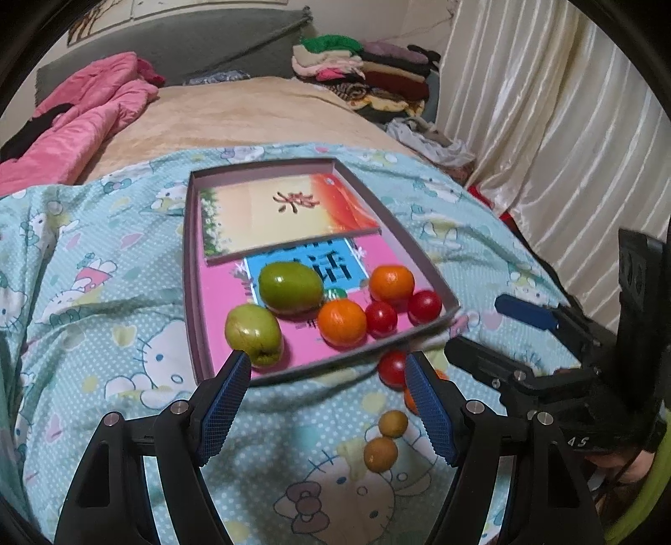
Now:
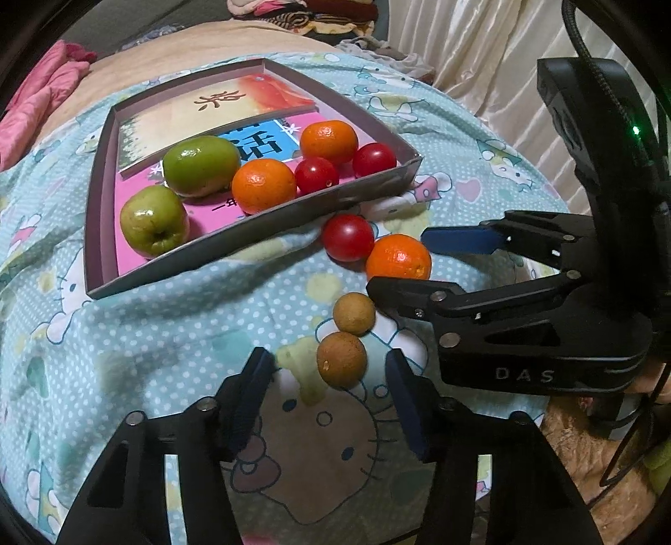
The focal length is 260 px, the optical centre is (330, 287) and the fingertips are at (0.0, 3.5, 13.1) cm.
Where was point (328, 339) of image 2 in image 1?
[375, 441]
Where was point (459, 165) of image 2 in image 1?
[488, 295]
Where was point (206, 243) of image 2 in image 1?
[303, 370]
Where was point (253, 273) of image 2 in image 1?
[329, 390]
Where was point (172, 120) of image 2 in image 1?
[253, 214]
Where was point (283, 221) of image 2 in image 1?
[354, 356]
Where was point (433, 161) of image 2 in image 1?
[467, 295]
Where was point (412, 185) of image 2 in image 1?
[449, 323]
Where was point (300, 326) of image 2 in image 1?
[354, 429]
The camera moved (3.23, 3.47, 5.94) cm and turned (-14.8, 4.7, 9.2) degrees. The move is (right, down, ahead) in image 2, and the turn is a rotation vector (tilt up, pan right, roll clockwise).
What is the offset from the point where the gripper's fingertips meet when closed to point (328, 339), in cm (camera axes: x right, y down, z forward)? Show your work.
Match in image 1: (375, 441)
Lens distortion: too large to triangulate
Estimated depth ≈ 12.5 cm
Right of the camera = (x - centre x) · depth / focal length = (328 - 330) · 12.5 / 260 = -0.1 cm
Down from the camera = (y - centre y) · depth / focal length = (339 - 287) · 12.5 / 260 = 2.5 cm
Offset = (right, down, depth) - fingertips = (-0.1, 2.5, 12.5) - (0.0, 3.5, 13.1) = (-0.1, -1.0, -0.6) cm
Would the fingertips close on that exact spot? maybe
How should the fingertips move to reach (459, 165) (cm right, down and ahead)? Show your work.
Match in image 1: (488, 295)
Lens distortion: too large to triangulate
Estimated depth ≈ 22.7 cm
Right of the camera ≈ 13.6 cm
Down from the camera ≈ -12.8 cm
Offset = (right, down, depth) - fingertips = (13.6, -12.8, 22.7) - (0.0, 3.5, 13.1) = (13.6, -16.3, 9.6) cm
Would the fingertips close on that exact spot? no
